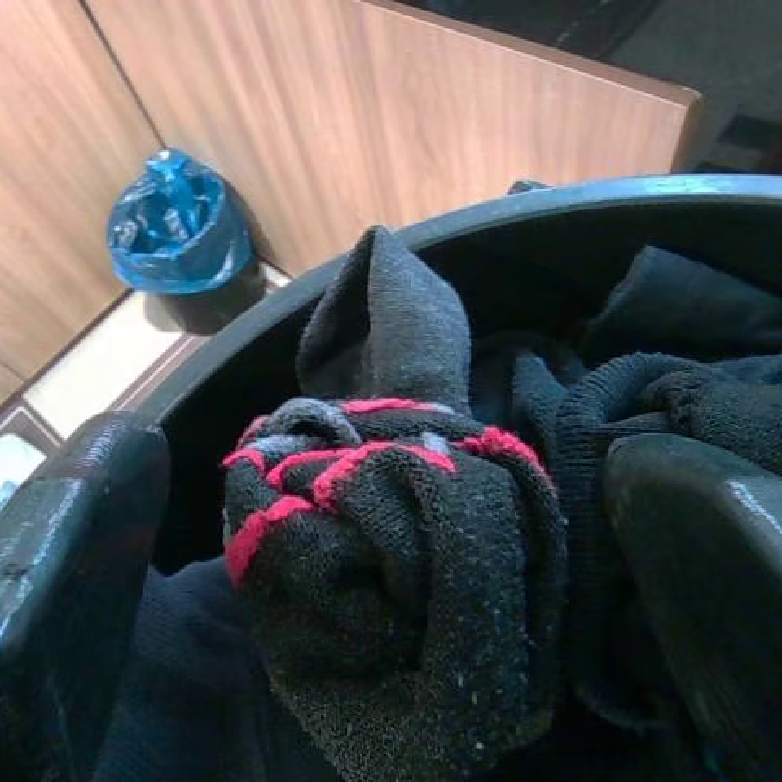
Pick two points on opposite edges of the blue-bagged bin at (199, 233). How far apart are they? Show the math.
Physical span ≈ 21.5 cm
Opposite edges: (153, 292), (230, 194)
Apparent span = √((230 − 153)² + (292 − 194)²) = 125 px
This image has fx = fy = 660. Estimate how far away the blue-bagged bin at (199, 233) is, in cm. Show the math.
Depth = focal length × physical span / apparent span = 660 × 21.5 / 125 = 113.5 cm
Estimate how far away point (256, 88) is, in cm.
83.6
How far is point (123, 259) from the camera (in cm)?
110.9
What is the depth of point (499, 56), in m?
0.506
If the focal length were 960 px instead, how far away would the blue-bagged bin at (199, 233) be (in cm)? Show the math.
Depth = focal length × physical span / apparent span = 960 × 21.5 / 125 = 165.1 cm
